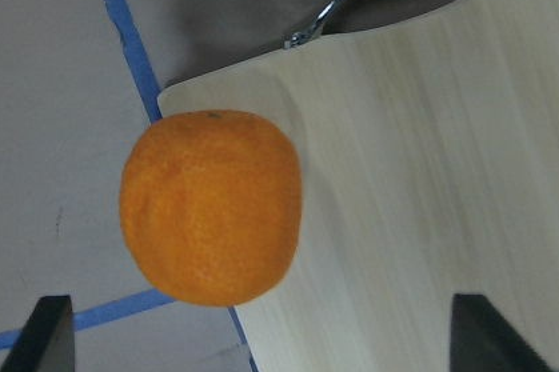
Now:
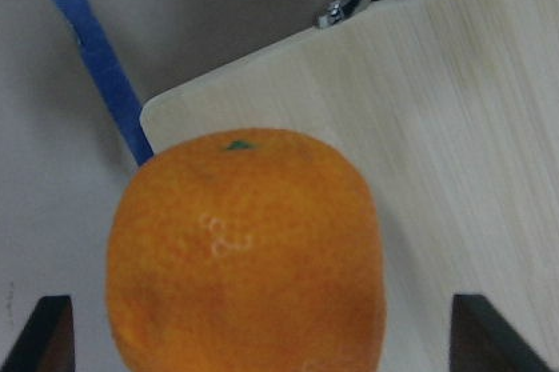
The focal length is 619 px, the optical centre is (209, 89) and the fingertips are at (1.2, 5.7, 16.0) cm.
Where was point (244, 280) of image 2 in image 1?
[199, 189]
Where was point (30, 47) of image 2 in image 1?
[89, 44]
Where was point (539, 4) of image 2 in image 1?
[438, 47]
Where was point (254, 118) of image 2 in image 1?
[233, 105]
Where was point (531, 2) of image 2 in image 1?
[432, 45]
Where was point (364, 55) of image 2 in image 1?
[312, 70]
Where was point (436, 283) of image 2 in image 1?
[357, 240]
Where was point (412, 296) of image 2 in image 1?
[340, 247]
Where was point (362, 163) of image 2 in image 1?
[307, 147]
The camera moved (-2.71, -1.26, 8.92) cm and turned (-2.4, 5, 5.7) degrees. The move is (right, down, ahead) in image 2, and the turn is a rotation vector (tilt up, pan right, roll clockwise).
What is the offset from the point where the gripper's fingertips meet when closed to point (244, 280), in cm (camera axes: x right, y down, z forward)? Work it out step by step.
Match in image 1: (199, 189)
Lens distortion: small
Corrected for the turn = (199, 189) rotated by (2.4, -5, -5.7) degrees = (154, 166)
Disparity in y = 166 − 280 = -114 px
Pixels from centre = 166 − 89 = 77 px
Depth = (focal length × move down − pixels from centre × move ahead) / disparity = (619 × (-1.26) − 77 × 8.92) / (-114) = (-779.94 − 686.84) / (-114) = -1466.78 / (-114) = 12.9 cm
Right of the camera = (x − centre x) × depth / focal length = (244 − 209) × 12.9 / 619 = 0.7 cm
Down from the camera = (y − centre y) × depth / focal length = (280 − 89) × 12.9 / 619 = 4.0 cm
From the fingertips = (right, down, depth) − fingertips = (0.7, 4.0, 12.9) − (1.2, 5.7, 16.0) = (-0.5, -1.7, -3.1) cm
Is that point where the fingertips would close? no
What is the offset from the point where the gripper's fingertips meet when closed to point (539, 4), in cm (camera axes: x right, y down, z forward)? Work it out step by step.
Match in image 1: (438, 47)
Lens distortion: small
Corrected for the turn = (438, 47) rotated by (2.4, -5, -5.7) degrees = (373, 3)
Disparity in x = 373 − 539 = -166 px
Pixels from centre = 373 − 209 = 164 px
Depth = (focal length × move right − pixels from centre × move ahead) / disparity = (619 × (-2.71) − 164 × 8.92) / (-166) = (-1677.49 − 1462.88) / (-166) = -3140.37 / (-166) = 18.9 cm
Right of the camera = (x − centre x) × depth / focal length = (539 − 209) × 18.9 / 619 = 10.1 cm
Down from the camera = (y − centre y) × depth / focal length = (4 − 89) × 18.9 / 619 = -2.6 cm
From the fingertips = (right, down, depth) − fingertips = (10.1, -2.6, 18.9) − (1.2, 5.7, 16.0) = (8.9, -8.3, 2.9) cm
Is that point where the fingertips would close? no
